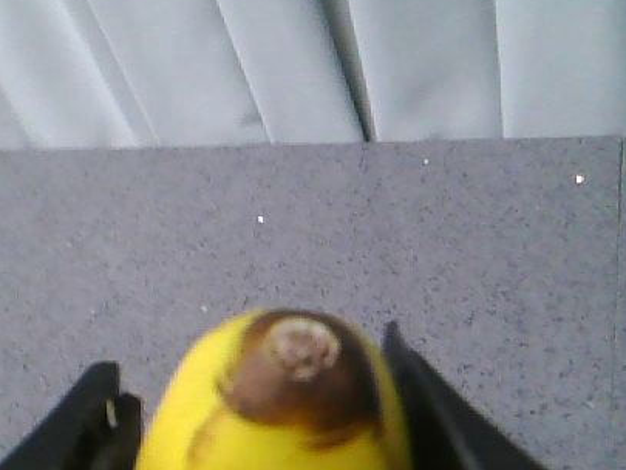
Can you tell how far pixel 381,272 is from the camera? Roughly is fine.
Depth: 20 in.
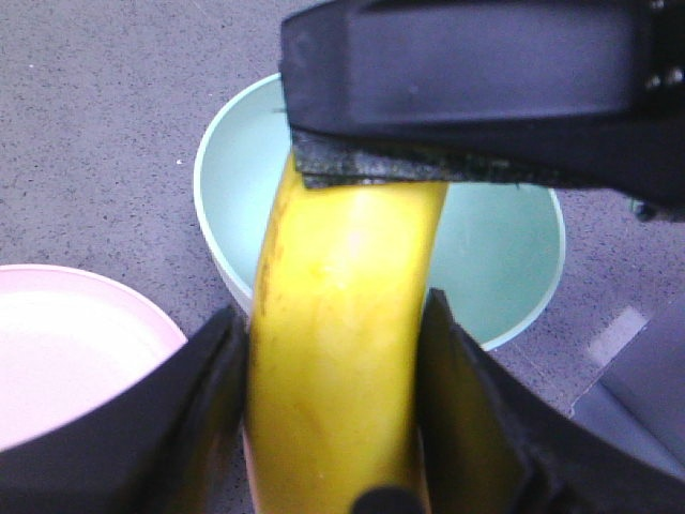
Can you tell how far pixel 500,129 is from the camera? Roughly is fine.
Depth: 4 in.
